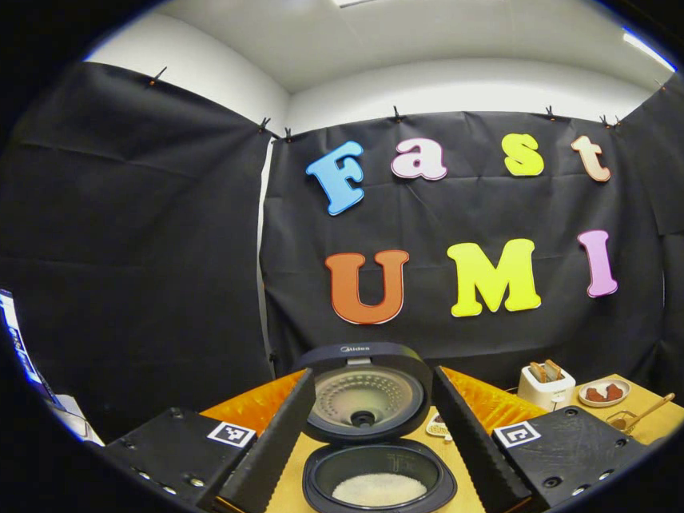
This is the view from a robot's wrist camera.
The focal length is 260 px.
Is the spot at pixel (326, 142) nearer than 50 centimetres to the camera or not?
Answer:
no
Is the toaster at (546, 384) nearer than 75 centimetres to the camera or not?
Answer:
yes
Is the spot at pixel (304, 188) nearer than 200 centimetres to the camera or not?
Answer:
yes
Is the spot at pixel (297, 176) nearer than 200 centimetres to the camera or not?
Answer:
yes
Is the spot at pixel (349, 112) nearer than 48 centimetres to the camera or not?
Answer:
no
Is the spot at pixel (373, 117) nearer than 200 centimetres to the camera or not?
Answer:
yes
